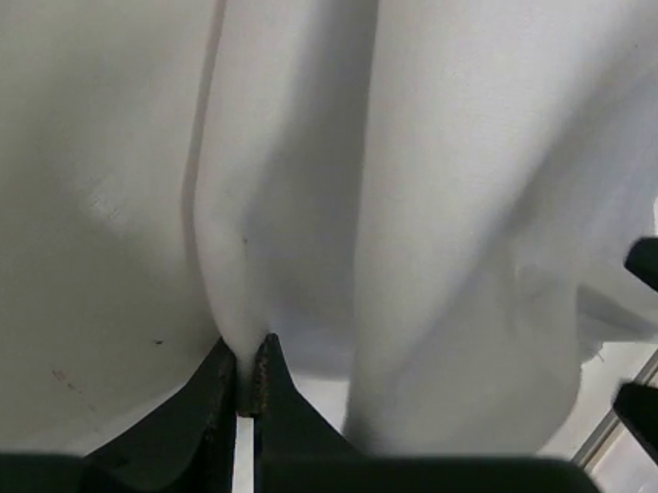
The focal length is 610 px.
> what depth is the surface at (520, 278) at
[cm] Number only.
22.9
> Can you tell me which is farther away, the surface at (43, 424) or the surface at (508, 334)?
surface at (508, 334)
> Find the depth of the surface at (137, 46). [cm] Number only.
10.5
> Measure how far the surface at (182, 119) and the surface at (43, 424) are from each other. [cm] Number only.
7.0
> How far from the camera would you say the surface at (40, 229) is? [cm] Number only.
10.5
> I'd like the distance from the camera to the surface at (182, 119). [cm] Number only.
11.6
